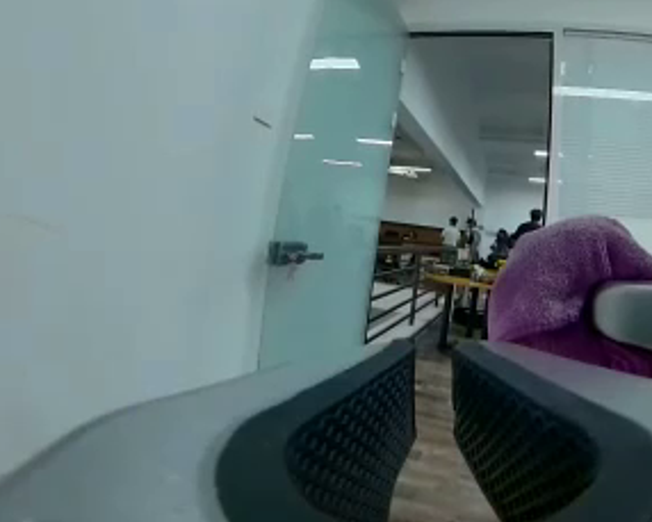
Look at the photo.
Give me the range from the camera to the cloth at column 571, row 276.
About 0.13 m
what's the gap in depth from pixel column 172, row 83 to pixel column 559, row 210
About 0.60 m
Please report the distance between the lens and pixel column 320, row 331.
About 1.52 m
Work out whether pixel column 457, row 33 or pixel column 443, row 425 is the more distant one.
Pixel column 443, row 425
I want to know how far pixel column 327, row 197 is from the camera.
About 1.40 m
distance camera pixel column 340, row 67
About 1.28 m
